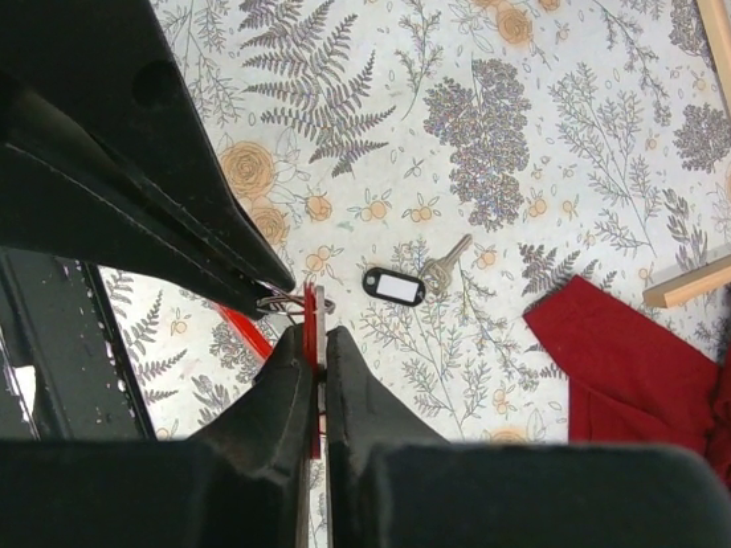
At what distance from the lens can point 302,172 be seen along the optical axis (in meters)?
0.401

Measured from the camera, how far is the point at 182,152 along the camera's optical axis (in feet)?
0.316

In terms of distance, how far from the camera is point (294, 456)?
69 millimetres

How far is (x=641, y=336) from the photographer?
47.0cm

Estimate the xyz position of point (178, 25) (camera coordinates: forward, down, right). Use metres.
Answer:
(0.377, -0.169, -0.128)

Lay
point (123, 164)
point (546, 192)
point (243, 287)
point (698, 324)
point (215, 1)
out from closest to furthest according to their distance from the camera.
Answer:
point (123, 164), point (243, 287), point (215, 1), point (546, 192), point (698, 324)

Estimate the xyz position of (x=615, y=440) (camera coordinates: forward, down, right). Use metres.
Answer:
(0.465, 0.131, 0.195)

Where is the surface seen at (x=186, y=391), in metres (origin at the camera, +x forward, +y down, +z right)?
(0.379, 0.079, -0.122)

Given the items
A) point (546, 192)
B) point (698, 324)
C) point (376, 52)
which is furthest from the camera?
point (698, 324)

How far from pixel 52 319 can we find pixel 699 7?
1.830 ft

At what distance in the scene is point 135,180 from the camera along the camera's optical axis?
3.84 inches

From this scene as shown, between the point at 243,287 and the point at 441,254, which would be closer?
the point at 243,287

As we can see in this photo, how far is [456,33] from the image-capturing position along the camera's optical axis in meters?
0.435

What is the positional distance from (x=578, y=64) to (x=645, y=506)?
19.36 inches

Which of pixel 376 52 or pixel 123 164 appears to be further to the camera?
pixel 376 52

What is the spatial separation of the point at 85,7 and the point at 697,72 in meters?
0.551

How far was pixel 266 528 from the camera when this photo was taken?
0.171 ft

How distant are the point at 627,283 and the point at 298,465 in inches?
18.29

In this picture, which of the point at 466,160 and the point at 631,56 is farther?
the point at 631,56

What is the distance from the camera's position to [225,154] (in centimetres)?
38.6

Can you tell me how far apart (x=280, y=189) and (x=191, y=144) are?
0.304m

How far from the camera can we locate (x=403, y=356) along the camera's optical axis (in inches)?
16.67

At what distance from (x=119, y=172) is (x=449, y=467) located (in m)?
0.082
